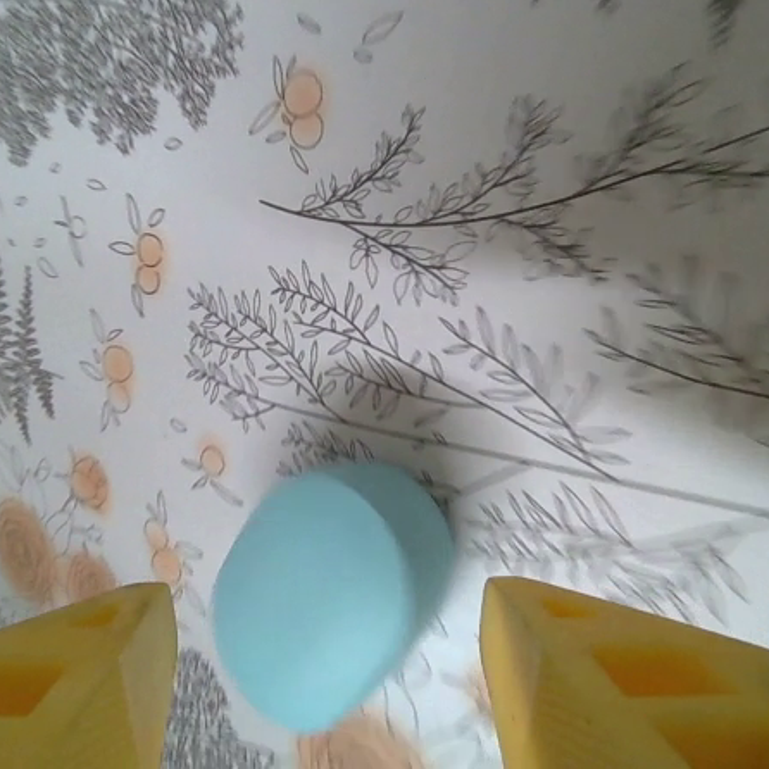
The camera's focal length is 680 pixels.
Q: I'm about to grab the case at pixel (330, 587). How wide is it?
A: 1.6 in
